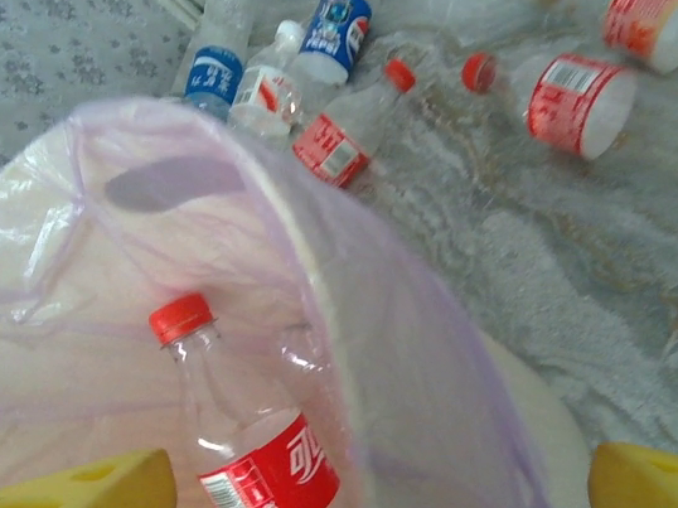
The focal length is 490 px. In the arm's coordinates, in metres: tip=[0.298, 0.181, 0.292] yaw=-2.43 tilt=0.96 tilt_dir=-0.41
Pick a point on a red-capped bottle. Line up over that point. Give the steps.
Red-capped bottle: pixel (256, 454)
Where the gripper would land: (609, 475)
Error right in the picture ≈ -0.131 m
Error up in the picture ≈ 0.012 m
Picture right, in the arm's axes = (cos(yaw), sin(yaw)) = (cos(-2.43), sin(-2.43)) = (-0.757, -0.653)
Picture up, in the arm's axes = (-sin(yaw), cos(yaw)) = (0.653, -0.757)
Move = error right * picture right + error up * picture up = -0.131 * (-0.757, -0.653) + 0.012 * (0.653, -0.757) = (0.107, 0.076) m
New position = tip + move = (0.298, 0.181) + (0.107, 0.076) = (0.405, 0.257) m
Distance to move = sqrt(0.107^2 + 0.076^2) = 0.131 m
Lined up already (within 0.02 m)? 0.131 >= 0.02, so no
